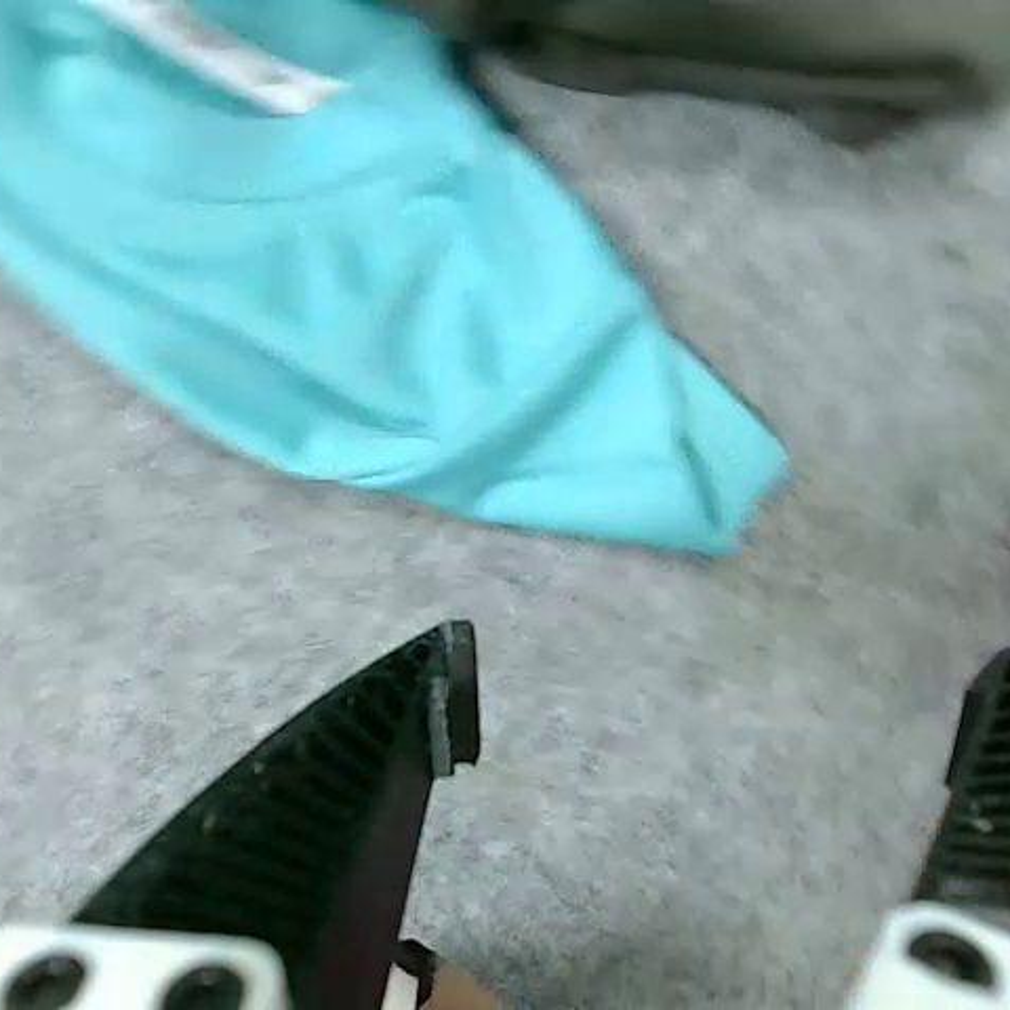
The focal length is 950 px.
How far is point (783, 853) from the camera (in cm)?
24.7
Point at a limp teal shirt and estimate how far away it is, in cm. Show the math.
Location: (394, 337)
Opposite edges: (192, 421), (449, 75)
Span in the image = √((449 - 192)² + (421 - 75)²) = 431 px
Physical span ≈ 8.9 cm
Distance = focal length · physical span / span in the image = 950 · 8.9 / 431 = 19.6 cm
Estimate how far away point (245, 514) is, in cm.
22.6
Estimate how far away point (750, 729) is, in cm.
23.9
